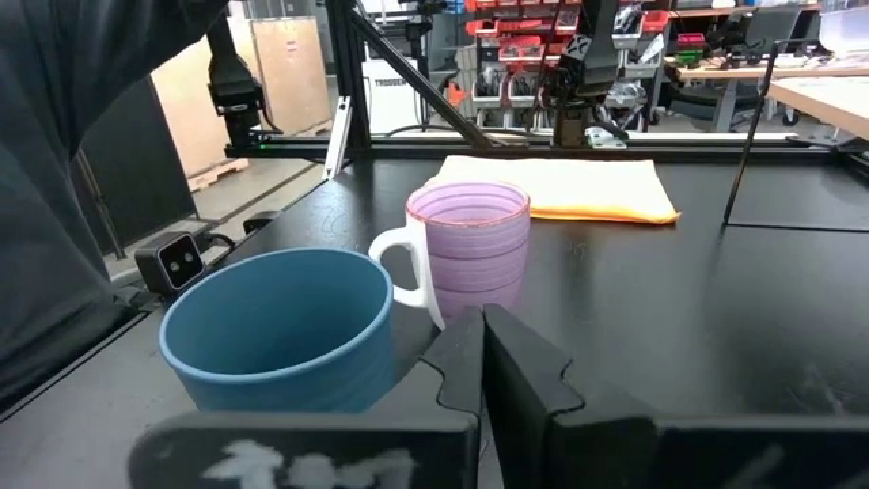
Operator: To get the teal cup @ (x=277, y=326) more centred, should the arm rotate the camera a bit left?
Robot: yes
Operator: If the teal cup @ (x=277, y=326) and the purple mug @ (x=467, y=251) traded places in a tray, with the teal cup @ (x=277, y=326) moving to where the purple mug @ (x=467, y=251) is, which way in the image would the teal cup @ (x=277, y=326) move, left or right?
Robot: right
